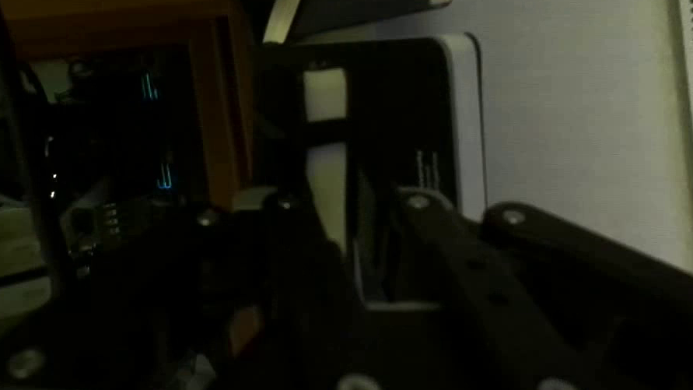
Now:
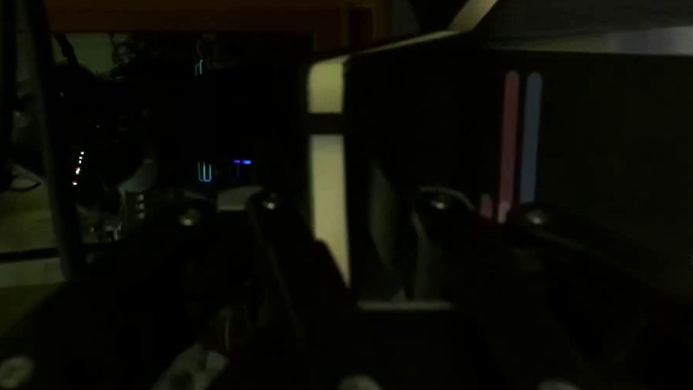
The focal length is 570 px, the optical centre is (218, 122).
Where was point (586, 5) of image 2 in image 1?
[351, 1]
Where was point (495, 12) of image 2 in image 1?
[300, 12]
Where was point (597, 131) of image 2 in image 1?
[369, 105]
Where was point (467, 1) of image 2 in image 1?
[274, 6]
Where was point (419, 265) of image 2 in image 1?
on the gripper
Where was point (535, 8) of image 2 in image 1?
[325, 7]
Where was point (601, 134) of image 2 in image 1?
[371, 107]
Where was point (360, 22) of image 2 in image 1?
[227, 28]
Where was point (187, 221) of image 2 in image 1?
on the gripper
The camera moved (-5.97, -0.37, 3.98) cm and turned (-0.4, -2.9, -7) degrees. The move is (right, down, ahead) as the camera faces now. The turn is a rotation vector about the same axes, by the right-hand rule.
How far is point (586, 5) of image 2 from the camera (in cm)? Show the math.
Same point in image 1: (351, 1)
Lens distortion: small
With the camera's turn undone = (351, 1) rotated by (0.4, 2.9, 7) degrees = (396, 14)
Disparity in x = 396 − 586 = -190 px
Pixels from centre = 396 − 218 = 178 px
Depth = (focal length × move right − pixels from centre × move ahead) ÷ disparity = (570 × (-5.97) − 178 × 3.98) ÷ (-190) = (-3402.9 − 708.44) ÷ (-190) = -4111.34 ÷ (-190) = 21.6 cm
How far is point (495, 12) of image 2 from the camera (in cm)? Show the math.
Same point in image 1: (300, 12)
Lens distortion: small
With the camera's turn undone = (300, 12) rotated by (0.4, 2.9, 7) degrees = (343, 20)
Disparity in x = 343 − 495 = -152 px
Pixels from centre = 343 − 218 = 125 px
Depth = (focal length × move right − pixels from centre × move ahead) ÷ disparity = (570 × (-5.97) − 125 × 3.98) ÷ (-152) = (-3402.9 − 497.5) ÷ (-152) = -3900.4 ÷ (-152) = 25.7 cm
